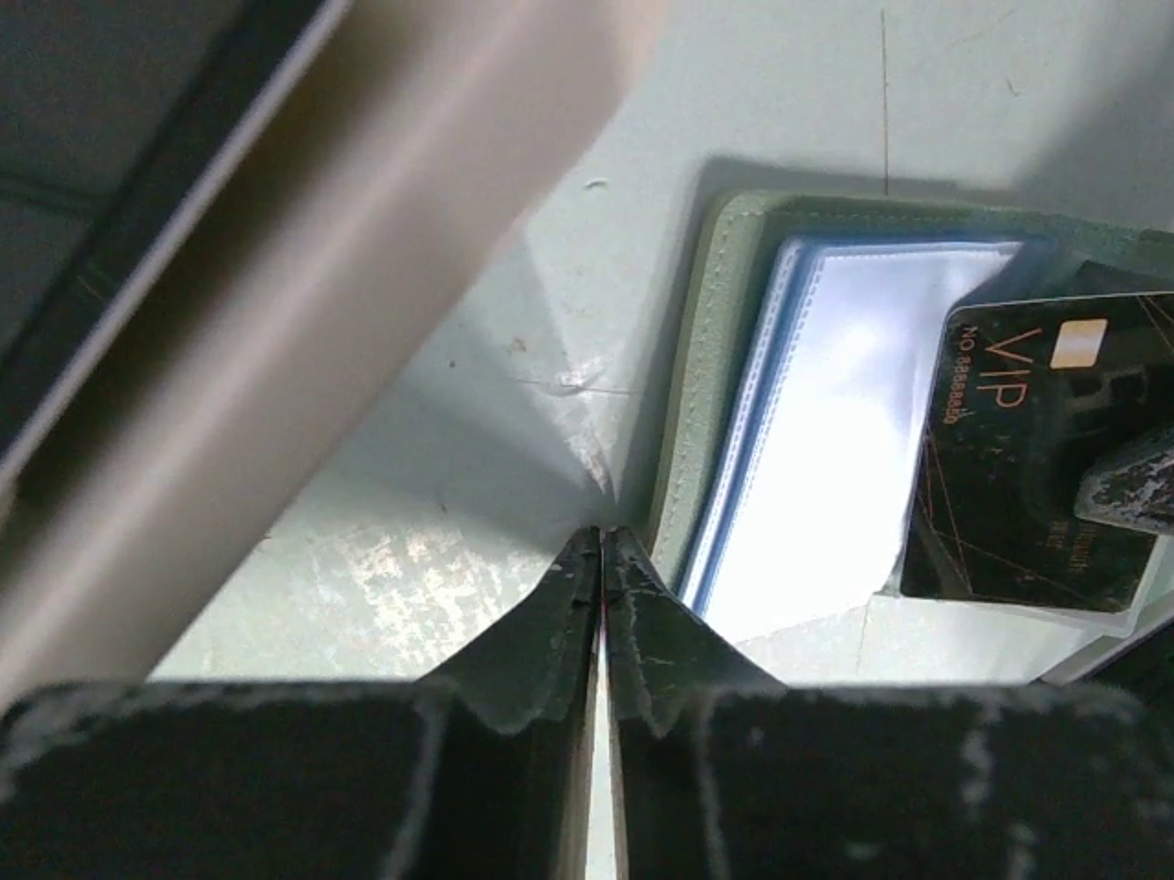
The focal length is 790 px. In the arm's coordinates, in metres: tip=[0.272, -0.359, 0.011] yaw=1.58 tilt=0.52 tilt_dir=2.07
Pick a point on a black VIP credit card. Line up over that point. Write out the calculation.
Black VIP credit card: at (1072, 371)
Spot straight below the gripper: (594, 538)
Offset right in the image ≈ 0.098 m
Offset up in the image ≈ 0.021 m
Image right, in the arm's axes = (cos(yaw), sin(yaw)) = (cos(1.58), sin(1.58)) = (-0.009, 1.000)
Image up, in the arm's axes = (-sin(yaw), cos(yaw)) = (-1.000, -0.009)
Move = offset right × image right + offset up × image up = 0.098 × (-0.009, 1.000) + 0.021 × (-1.000, -0.009) = (-0.022, 0.098) m
Goal = tip + move = (0.272, -0.359) + (-0.022, 0.098) = (0.250, -0.261) m
Length of the move = √((-0.022)² + 0.098²) = 0.100 m
Lined up to begin with (within 0.02 m)? 0.100 ≥ 0.02, so no
